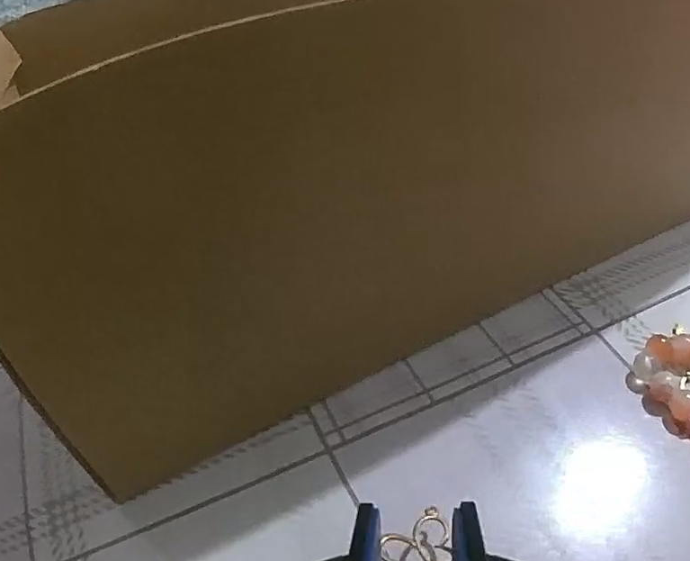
Check whether point (517, 114) lies at a greater depth than point (493, 314). Return a boolean.
=> False
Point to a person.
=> No person in view, so I can't say.
Estimate how far from the lens the open brown cardboard box at (343, 192) is. Reply in plain English.
=> About 12.4cm.
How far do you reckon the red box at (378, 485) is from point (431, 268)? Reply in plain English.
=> I don't see the red box anywhere in the frame.
